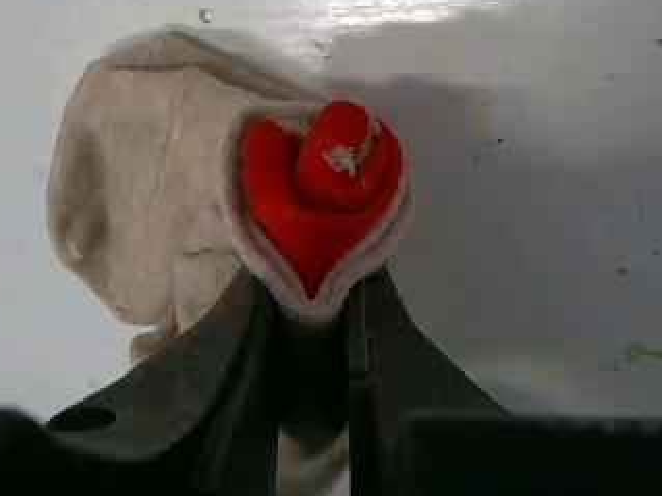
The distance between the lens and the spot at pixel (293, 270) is 12.4 centimeters.
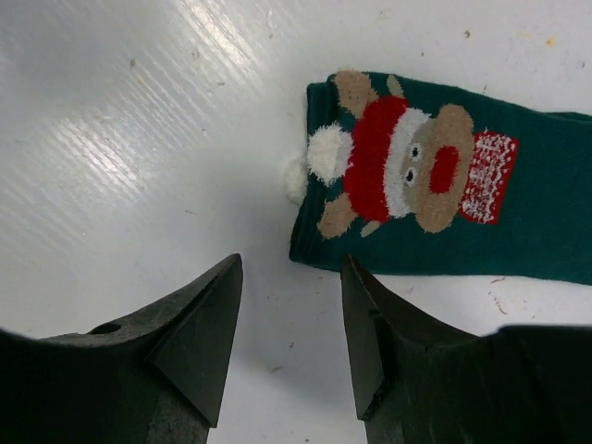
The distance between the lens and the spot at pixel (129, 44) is 13.9 centimeters.
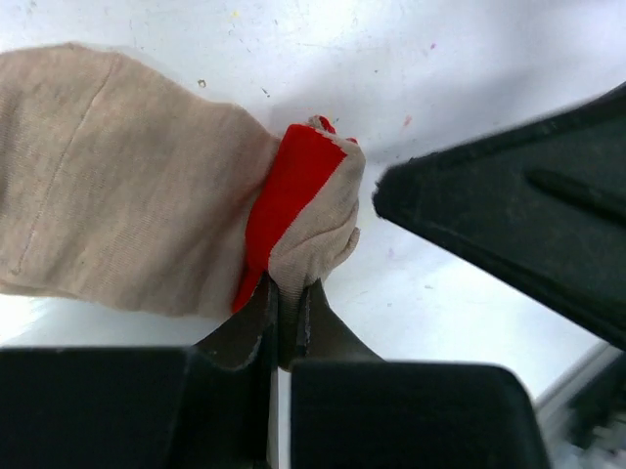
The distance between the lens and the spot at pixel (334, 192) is 12.8 centimeters.
